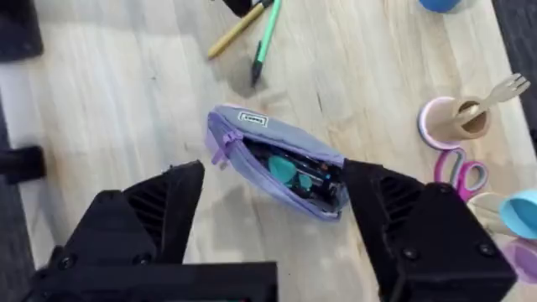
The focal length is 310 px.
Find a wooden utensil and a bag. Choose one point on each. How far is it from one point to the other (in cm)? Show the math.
Wooden utensil: at (513, 85), depth ≈ 38.1 cm
Bag: at (286, 162), depth ≈ 42.4 cm
Difference across the image ≈ 29.8 cm
Depth difference = 42.4 - 38.1 = 4.3 cm
Distance = √(difference across the image² + depth difference²) = √(29.8² + 4.3²) = 30.1 cm
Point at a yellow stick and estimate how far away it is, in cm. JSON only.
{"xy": [216, 49], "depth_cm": 45.7}
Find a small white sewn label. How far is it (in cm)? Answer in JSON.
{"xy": [247, 117], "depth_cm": 38.6}
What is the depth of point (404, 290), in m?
0.105
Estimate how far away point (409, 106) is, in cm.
47.7
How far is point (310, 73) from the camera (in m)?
0.471
